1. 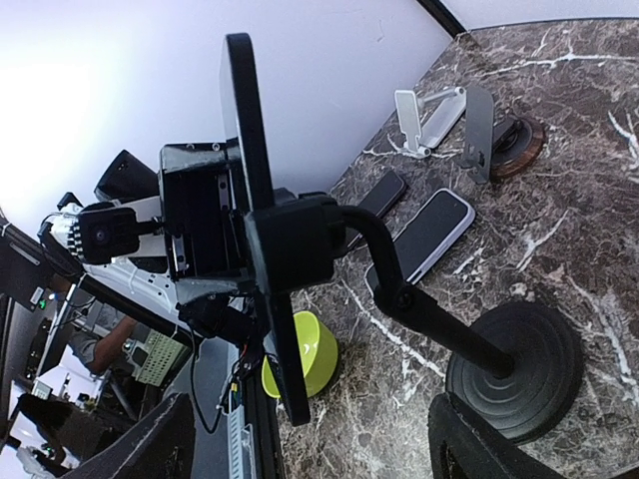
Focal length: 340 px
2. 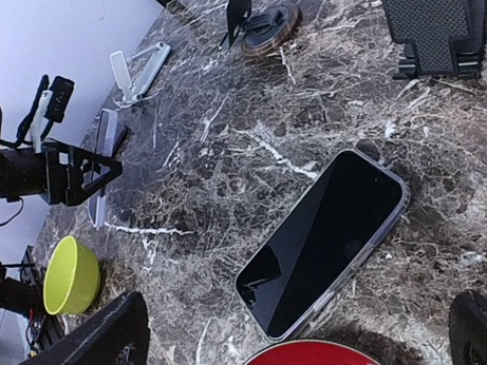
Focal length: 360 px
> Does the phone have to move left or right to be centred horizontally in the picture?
left
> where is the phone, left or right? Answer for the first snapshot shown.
right
